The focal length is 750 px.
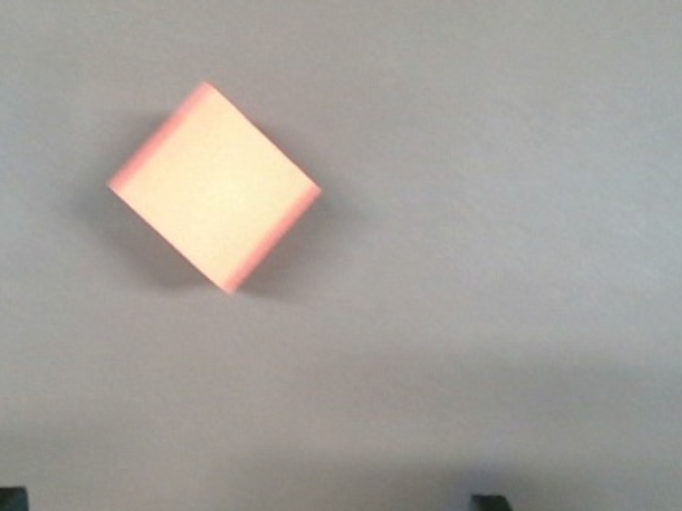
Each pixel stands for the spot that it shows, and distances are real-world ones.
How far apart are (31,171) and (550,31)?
0.896 feet

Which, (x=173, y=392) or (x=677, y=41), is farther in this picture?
(x=677, y=41)

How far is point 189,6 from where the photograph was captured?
1.189ft

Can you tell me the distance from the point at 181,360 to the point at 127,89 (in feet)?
0.443

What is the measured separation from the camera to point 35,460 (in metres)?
0.349

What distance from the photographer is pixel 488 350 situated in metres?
0.388

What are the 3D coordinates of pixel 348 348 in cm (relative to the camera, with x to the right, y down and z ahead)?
(0.3, 4.7, 37.5)

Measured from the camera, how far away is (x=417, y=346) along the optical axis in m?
0.382

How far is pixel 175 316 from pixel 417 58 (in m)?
0.178

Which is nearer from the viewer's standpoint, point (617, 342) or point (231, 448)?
point (231, 448)

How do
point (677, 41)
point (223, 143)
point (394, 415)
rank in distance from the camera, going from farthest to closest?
point (677, 41) > point (394, 415) > point (223, 143)

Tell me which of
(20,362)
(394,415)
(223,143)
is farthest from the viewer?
(394,415)

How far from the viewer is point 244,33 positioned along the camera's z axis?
14.46 inches

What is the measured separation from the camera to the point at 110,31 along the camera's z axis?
0.356 m

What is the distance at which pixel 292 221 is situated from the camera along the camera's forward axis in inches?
14.60

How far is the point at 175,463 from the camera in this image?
0.360 metres

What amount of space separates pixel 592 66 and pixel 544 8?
1.56 inches

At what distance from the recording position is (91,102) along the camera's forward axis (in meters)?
0.354

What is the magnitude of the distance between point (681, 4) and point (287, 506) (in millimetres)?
335

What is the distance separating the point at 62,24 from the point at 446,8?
0.632ft

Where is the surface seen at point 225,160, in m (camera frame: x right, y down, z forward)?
(-0.048, -0.039, 0.306)

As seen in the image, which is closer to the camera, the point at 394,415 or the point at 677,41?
the point at 394,415

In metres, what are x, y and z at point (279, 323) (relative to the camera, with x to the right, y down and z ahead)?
(-0.031, 0.034, 0.370)
